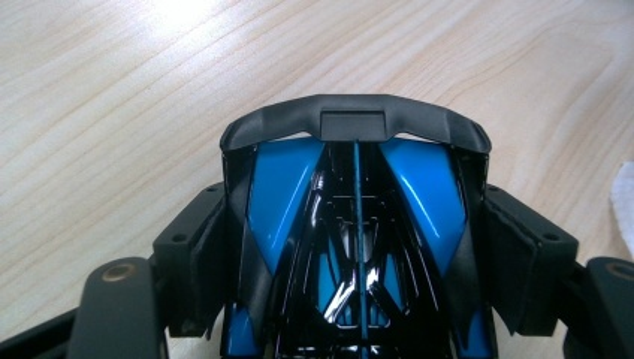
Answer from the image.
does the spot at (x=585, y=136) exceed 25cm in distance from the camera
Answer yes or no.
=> no
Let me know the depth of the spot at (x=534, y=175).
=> About 11.6cm.
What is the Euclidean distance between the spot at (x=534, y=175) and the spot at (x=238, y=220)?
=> I get 10.6cm.
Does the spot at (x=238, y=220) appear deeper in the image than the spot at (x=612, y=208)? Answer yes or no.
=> no
